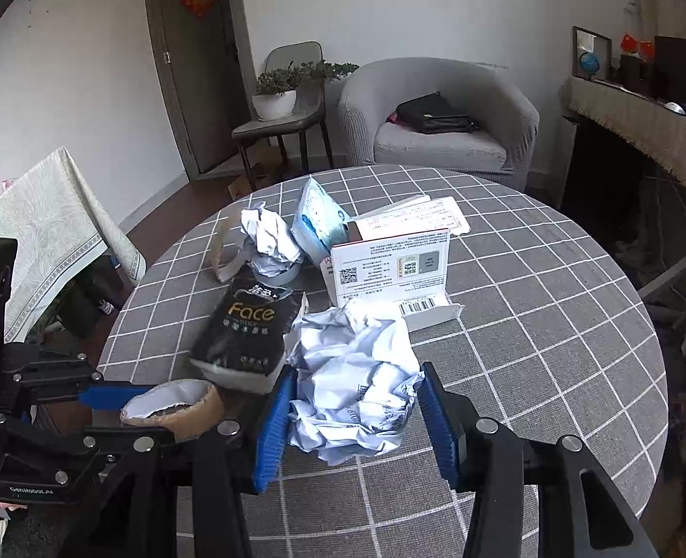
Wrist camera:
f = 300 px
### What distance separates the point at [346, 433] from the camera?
About 8.7 centimeters.

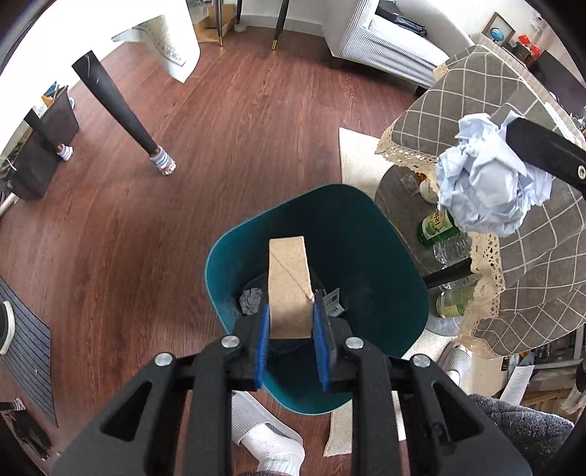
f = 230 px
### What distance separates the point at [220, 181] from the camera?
About 55.1 centimeters.

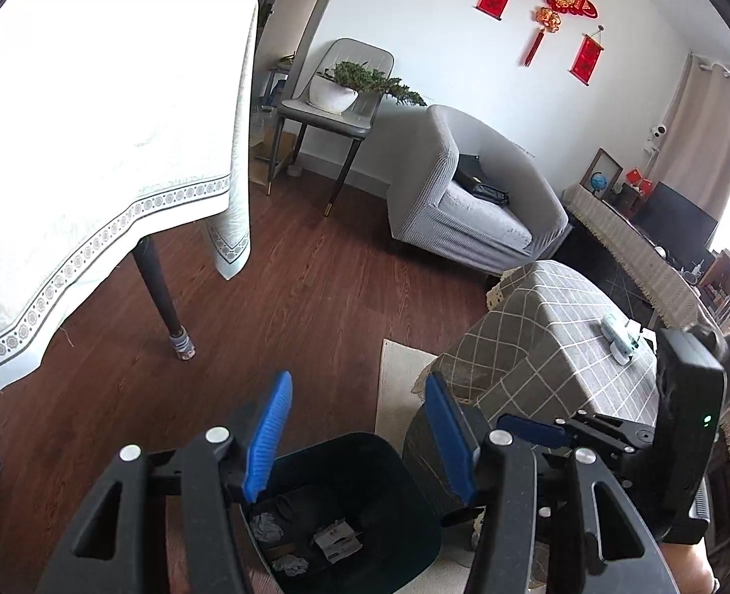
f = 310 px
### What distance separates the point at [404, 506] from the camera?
About 36.6 centimeters.

